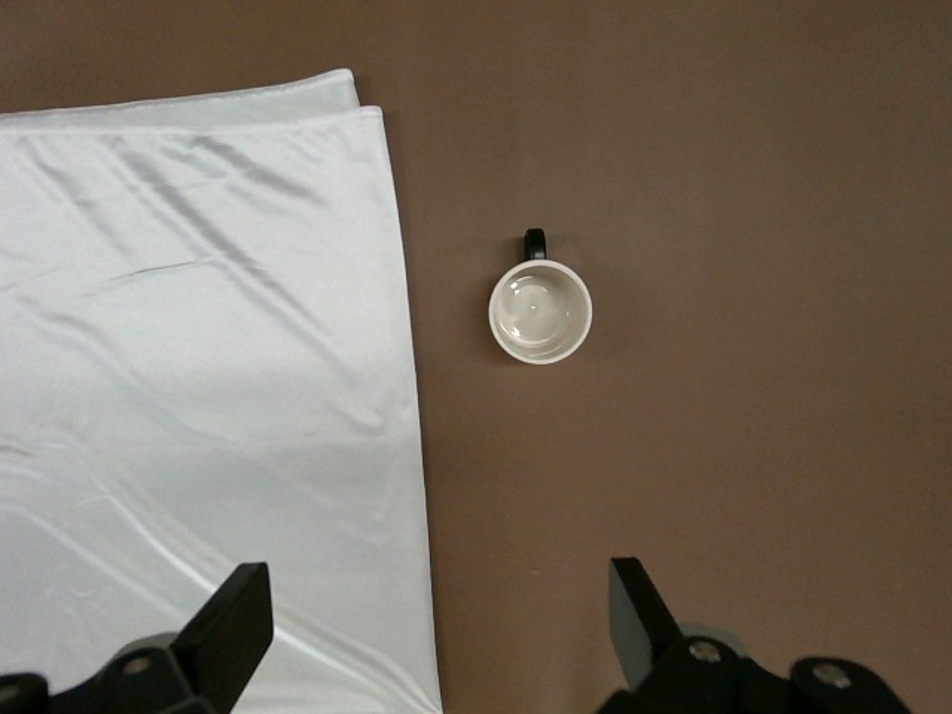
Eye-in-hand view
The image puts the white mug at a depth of 55.0 centimeters.
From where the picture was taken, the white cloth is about 59.3 centimeters away.
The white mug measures 9.2 centimeters across.
